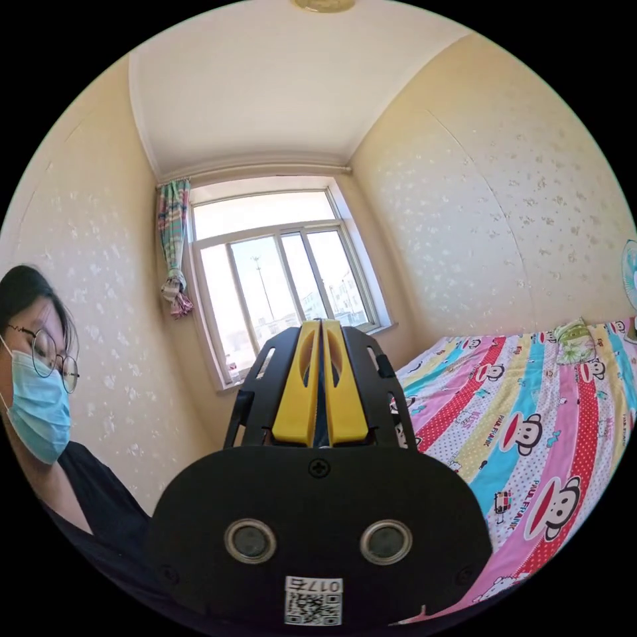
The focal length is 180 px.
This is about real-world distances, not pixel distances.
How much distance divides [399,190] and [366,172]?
58.0 cm

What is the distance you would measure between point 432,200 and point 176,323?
2483 millimetres

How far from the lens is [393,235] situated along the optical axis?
185.8cm

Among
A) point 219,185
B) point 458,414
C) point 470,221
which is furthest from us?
point 219,185

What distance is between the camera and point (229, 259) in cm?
166.5

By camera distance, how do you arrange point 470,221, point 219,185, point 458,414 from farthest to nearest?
point 219,185, point 470,221, point 458,414

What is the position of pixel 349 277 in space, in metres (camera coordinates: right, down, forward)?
(0.372, -0.551, 2.097)

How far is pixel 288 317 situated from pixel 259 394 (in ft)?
5.808

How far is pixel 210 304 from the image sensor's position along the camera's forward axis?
1.532 metres

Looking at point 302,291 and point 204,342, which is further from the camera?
point 302,291

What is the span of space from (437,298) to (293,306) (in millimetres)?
1460

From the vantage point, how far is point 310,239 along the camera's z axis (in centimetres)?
199.2

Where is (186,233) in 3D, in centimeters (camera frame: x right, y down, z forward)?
(-119.4, -82.2, 132.0)

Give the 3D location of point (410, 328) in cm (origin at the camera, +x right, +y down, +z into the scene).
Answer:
(107.9, 4.2, 199.6)

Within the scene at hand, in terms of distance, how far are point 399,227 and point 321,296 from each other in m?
1.155

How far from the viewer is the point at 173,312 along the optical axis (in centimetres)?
118.1

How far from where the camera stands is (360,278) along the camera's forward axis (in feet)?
6.835

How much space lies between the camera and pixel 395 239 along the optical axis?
1858 millimetres

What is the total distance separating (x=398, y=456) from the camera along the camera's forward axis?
4.5cm

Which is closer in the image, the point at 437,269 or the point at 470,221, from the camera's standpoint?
the point at 470,221

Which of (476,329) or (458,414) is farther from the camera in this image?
(476,329)

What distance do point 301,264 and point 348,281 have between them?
0.577 m

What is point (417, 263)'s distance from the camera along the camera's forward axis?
171.3 cm
